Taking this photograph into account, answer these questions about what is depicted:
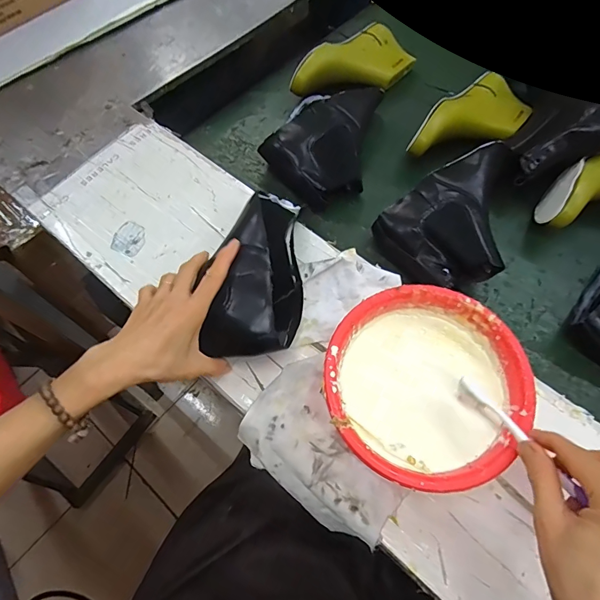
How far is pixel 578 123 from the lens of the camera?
531 millimetres

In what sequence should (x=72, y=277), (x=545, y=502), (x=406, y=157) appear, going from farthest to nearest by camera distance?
(x=72, y=277) > (x=406, y=157) > (x=545, y=502)

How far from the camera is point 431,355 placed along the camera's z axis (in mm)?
423

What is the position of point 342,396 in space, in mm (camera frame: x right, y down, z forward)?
(43, 97, 400)

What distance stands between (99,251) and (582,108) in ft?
2.260

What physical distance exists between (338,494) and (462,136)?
21.62 inches

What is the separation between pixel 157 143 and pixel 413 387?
0.517m

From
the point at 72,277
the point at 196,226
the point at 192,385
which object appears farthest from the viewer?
the point at 192,385

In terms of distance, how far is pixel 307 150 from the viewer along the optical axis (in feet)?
1.969

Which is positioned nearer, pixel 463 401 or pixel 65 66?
pixel 463 401

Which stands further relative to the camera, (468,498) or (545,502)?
(468,498)

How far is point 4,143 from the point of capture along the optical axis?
630 mm

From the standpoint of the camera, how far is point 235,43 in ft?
2.476

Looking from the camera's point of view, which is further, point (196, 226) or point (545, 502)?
point (196, 226)

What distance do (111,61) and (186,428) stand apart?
93.0cm

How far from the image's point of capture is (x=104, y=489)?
1.108 meters

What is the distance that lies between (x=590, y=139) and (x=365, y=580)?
0.624 meters

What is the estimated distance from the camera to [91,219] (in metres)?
0.563

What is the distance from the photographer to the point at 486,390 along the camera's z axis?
399 mm

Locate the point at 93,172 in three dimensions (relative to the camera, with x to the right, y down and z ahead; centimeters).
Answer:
(-31.0, -19.1, 60.0)

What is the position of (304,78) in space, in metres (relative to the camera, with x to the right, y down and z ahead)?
(0.007, -0.362, 0.652)

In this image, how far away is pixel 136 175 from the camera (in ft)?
1.951

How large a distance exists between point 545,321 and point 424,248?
0.600 ft
